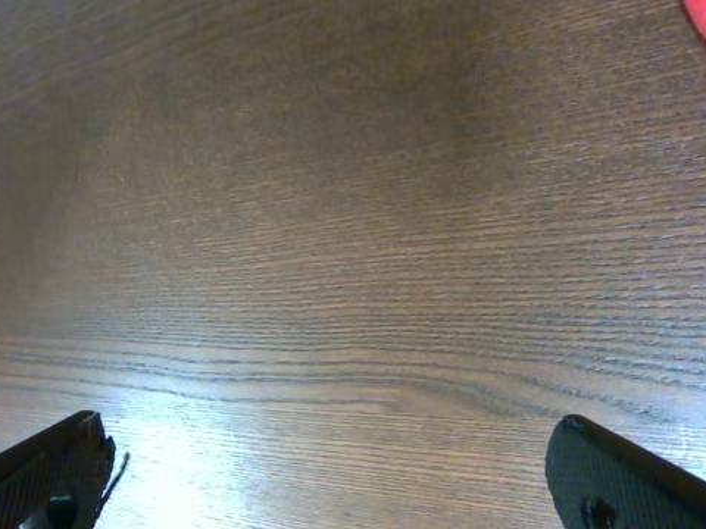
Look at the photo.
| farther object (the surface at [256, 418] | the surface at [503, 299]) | the surface at [256, 418] |
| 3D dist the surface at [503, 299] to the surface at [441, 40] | 99 millimeters |
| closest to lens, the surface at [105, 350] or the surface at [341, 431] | the surface at [341, 431] |
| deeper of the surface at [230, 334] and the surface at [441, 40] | the surface at [230, 334] |
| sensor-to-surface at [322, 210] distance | 206 millimeters |
